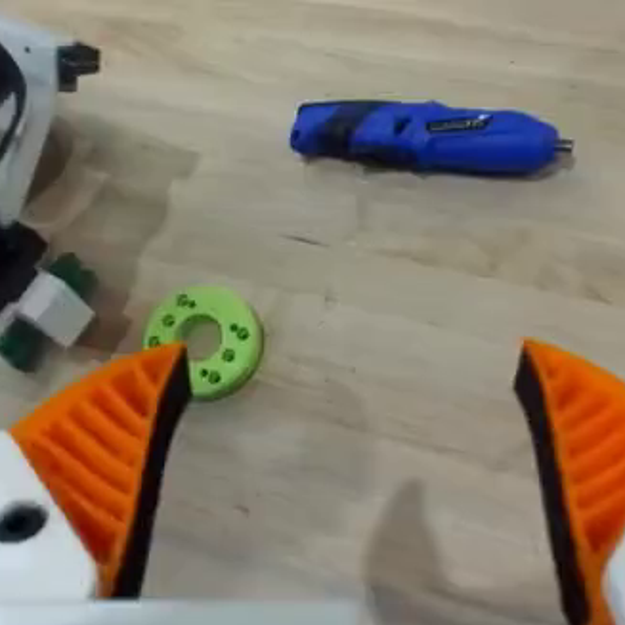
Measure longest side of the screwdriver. 21.5 centimetres.
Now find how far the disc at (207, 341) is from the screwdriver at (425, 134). 23.0 centimetres.
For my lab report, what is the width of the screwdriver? 5.3 centimetres.
